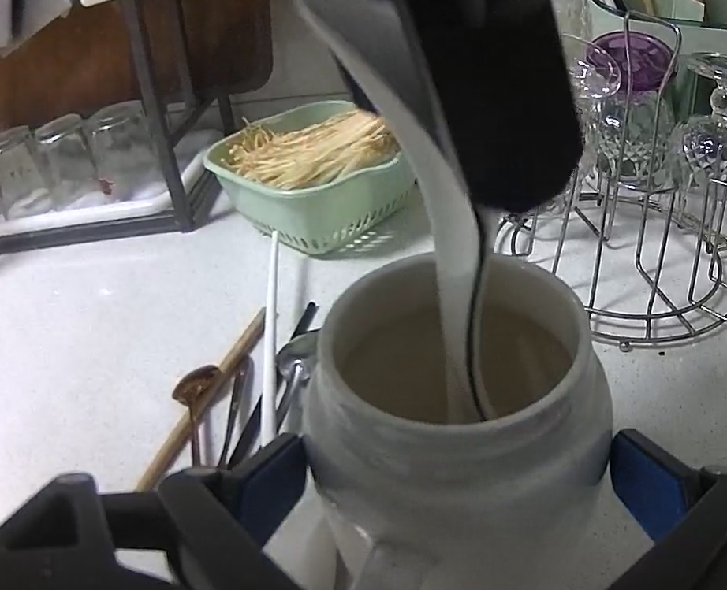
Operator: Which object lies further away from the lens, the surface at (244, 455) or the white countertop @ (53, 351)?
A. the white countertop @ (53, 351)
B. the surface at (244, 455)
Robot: A
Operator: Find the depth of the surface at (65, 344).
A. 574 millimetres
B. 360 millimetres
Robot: B
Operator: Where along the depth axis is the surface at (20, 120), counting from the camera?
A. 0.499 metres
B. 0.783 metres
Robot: A
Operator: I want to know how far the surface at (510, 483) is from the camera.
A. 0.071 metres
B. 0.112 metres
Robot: B
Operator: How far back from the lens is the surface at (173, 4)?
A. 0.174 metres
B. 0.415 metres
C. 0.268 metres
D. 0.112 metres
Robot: B
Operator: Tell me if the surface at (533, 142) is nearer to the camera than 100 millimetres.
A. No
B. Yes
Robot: B
